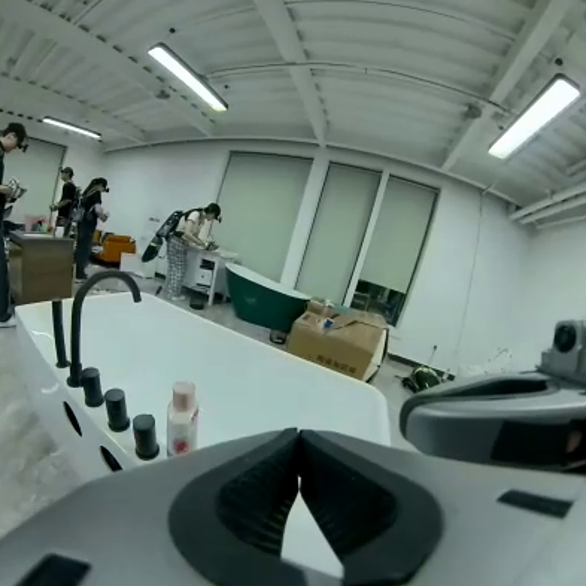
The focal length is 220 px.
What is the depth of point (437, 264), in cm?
295.9
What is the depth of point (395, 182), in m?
2.94
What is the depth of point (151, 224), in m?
3.84
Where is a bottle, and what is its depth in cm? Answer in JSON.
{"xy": [184, 410], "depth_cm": 28.6}
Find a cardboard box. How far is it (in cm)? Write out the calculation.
Location: (349, 343)
Edges: (294, 322), (385, 352)
Size in pixels = √((385 - 294)² + (352 - 322)²) = 96 px
Actual size ≈ 84.5 cm
Distance from the camera = focal length · actual size / size in pixels = 220 · 84.5 / 96 = 193.6 cm
